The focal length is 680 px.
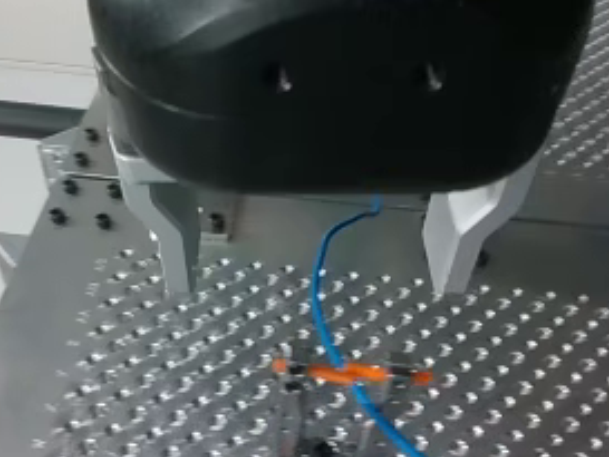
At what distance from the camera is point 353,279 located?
1.365 feet

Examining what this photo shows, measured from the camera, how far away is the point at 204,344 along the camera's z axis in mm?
369

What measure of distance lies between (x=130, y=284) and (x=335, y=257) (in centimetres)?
12.8

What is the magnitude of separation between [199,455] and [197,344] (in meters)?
0.066

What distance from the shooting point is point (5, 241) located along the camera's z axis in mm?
432

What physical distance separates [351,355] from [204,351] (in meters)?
0.082

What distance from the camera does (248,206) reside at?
1.496 feet

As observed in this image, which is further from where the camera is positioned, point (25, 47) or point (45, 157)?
point (25, 47)

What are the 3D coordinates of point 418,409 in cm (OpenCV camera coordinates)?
(5.9, 9.4, 35.6)

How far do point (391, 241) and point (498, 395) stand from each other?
4.79 inches

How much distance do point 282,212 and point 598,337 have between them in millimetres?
206

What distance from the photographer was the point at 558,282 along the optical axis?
0.433 metres

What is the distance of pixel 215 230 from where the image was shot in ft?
1.411

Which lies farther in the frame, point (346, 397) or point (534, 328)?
point (534, 328)

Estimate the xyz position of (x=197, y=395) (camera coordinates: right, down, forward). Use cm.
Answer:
(-5.5, 8.6, 34.5)

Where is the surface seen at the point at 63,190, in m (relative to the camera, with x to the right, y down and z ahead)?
(-0.162, -0.026, 0.449)

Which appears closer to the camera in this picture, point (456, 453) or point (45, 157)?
point (456, 453)

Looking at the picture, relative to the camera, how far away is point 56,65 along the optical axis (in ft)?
5.731

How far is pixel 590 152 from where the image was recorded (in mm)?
539

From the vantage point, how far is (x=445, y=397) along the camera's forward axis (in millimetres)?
360

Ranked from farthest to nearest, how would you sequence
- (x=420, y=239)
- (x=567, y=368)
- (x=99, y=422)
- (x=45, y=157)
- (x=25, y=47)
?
(x=25, y=47) > (x=45, y=157) > (x=420, y=239) > (x=567, y=368) > (x=99, y=422)

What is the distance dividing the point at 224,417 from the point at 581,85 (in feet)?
1.484

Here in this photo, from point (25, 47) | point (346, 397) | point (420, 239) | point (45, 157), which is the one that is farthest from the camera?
point (25, 47)
